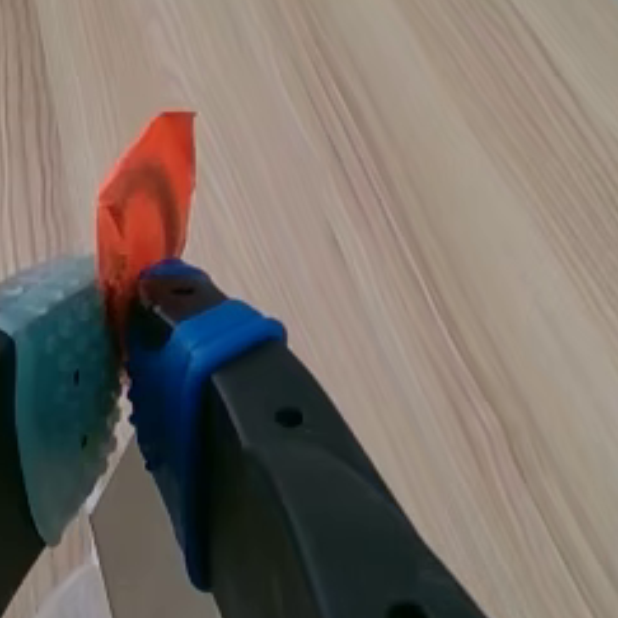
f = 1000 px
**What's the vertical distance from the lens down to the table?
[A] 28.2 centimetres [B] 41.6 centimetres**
B

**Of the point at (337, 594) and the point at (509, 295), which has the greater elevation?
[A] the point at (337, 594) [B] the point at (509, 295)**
A

